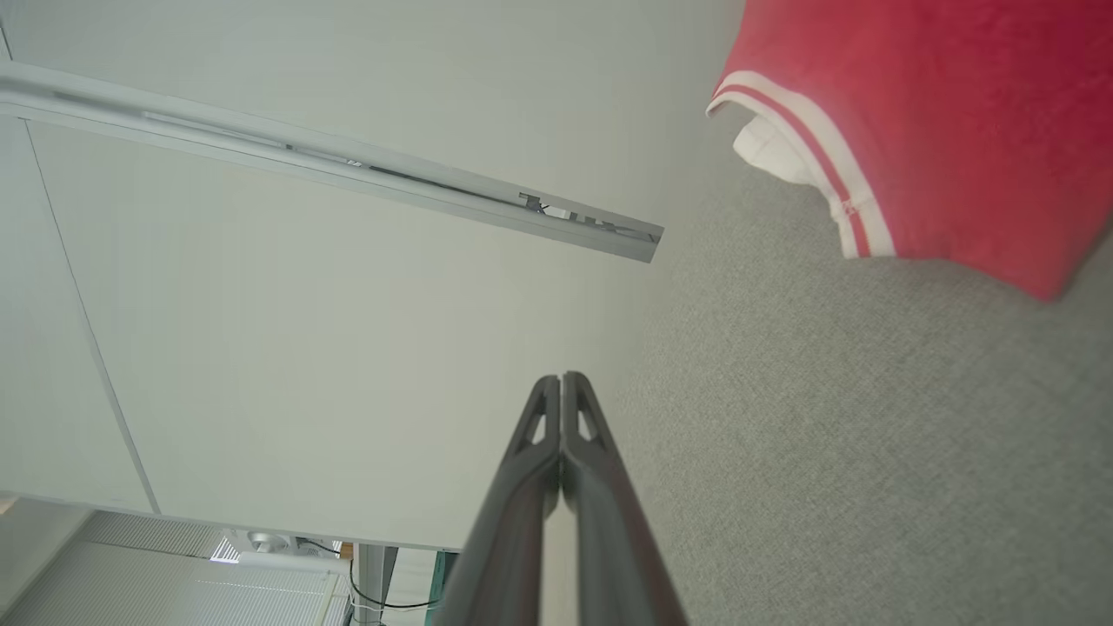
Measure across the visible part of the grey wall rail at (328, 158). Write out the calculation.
Real size ≈ 7.2 cm
Opposite edges: (323, 183), (334, 136)
Size in pixels = sqrt((334 - 323)^2 + (183 - 136)^2) = 48 px
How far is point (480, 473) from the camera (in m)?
1.034
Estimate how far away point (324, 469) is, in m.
1.004
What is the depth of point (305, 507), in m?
1.065
